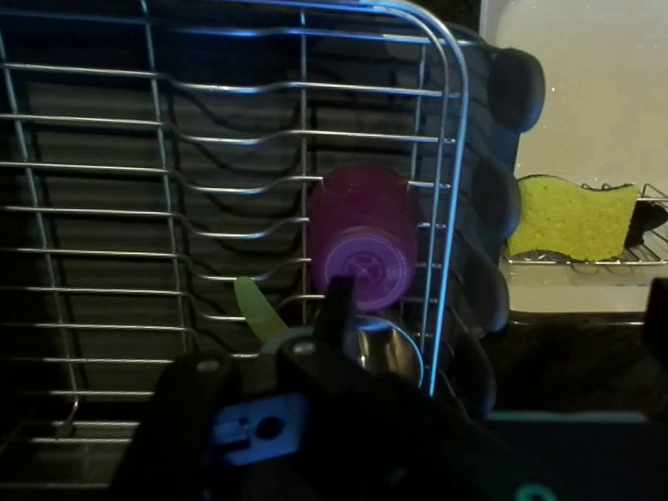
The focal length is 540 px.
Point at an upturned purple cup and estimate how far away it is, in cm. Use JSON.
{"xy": [364, 251], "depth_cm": 29.0}
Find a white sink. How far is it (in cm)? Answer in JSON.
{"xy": [599, 83], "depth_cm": 62.2}
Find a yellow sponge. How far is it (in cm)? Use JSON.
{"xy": [574, 218], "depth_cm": 50.0}
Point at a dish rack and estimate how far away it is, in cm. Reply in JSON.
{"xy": [170, 212], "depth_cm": 37.3}
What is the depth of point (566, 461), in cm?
8.6
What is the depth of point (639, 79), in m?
0.626
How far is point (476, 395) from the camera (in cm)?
33.6
